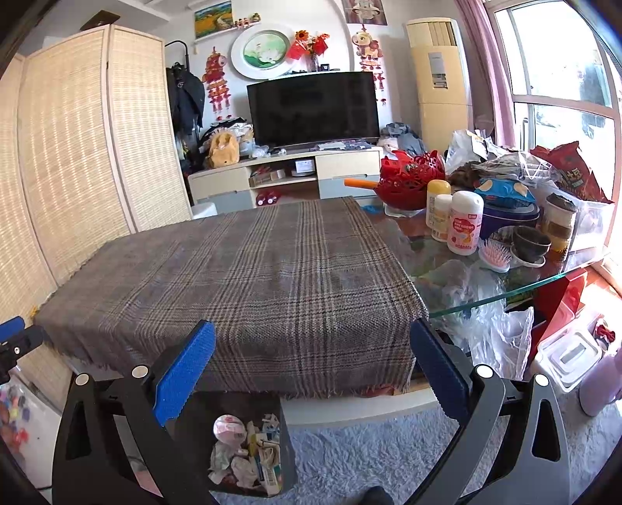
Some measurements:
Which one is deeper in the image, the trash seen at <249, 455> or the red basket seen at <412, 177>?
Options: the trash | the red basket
the red basket

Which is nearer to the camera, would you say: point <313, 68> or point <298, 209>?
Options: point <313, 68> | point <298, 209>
point <298, 209>

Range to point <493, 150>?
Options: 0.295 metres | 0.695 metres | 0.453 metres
0.453 metres

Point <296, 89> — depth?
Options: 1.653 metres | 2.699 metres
1.653 metres

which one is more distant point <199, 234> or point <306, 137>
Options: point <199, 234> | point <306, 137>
point <306, 137>

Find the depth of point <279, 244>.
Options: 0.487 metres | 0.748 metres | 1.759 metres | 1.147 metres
0.487 metres

